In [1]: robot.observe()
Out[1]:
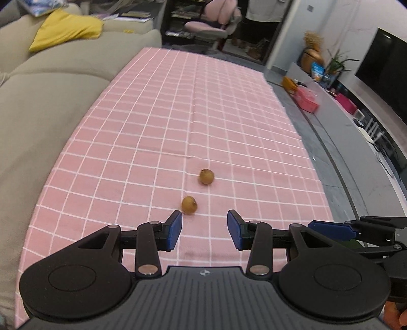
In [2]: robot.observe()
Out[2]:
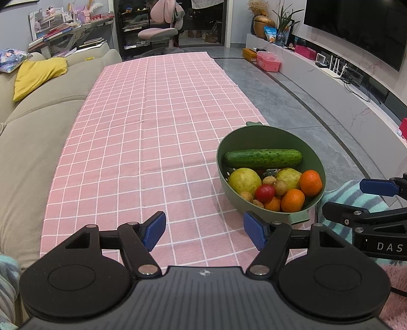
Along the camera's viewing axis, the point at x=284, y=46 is 1794 millimetres out.
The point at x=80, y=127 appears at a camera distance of 492 millimetres.
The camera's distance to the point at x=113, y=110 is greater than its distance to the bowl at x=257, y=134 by 182 millimetres.
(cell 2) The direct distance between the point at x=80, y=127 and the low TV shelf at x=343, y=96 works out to 1731 millimetres.
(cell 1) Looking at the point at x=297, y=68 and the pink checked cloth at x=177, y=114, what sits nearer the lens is the pink checked cloth at x=177, y=114.
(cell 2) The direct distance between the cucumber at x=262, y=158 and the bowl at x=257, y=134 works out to 70 millimetres.
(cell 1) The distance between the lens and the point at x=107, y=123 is 365 millimetres.
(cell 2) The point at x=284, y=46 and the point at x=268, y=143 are 2194 millimetres apart.
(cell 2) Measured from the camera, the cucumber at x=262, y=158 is 319 millimetres away.
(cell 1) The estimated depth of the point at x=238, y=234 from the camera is 105 millimetres.
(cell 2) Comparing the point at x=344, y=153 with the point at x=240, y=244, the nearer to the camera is the point at x=240, y=244.
